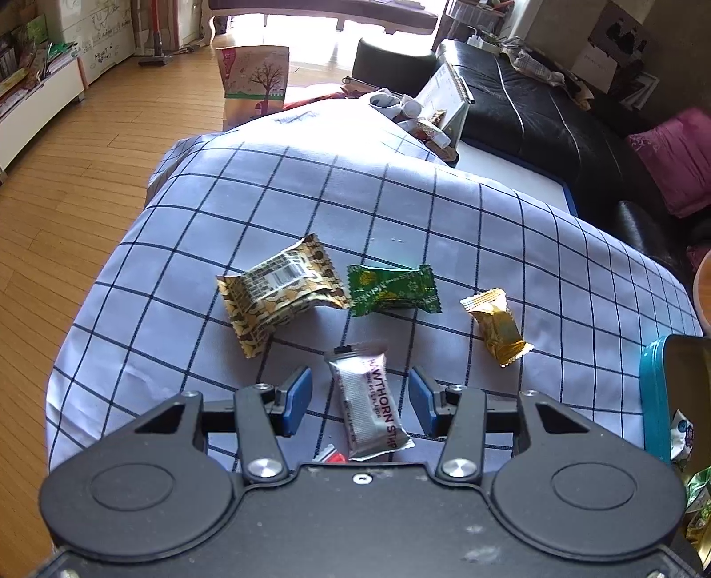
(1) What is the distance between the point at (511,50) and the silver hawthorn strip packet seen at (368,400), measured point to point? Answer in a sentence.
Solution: The Euclidean distance from the point at (511,50) to the silver hawthorn strip packet seen at (368,400) measures 184.5 cm.
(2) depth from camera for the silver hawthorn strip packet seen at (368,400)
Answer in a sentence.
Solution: From where the picture was taken, the silver hawthorn strip packet seen at (368,400) is about 17.1 cm away.
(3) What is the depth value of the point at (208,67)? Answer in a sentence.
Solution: The range from the camera to the point at (208,67) is 144.3 cm.
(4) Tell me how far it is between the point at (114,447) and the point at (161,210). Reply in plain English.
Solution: Straight-line distance, the point at (114,447) to the point at (161,210): 20.5 cm.
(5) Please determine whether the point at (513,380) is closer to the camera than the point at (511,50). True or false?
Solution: true
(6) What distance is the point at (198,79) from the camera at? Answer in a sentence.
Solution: Along the camera's viewing axis, the point at (198,79) is 135.8 cm out.
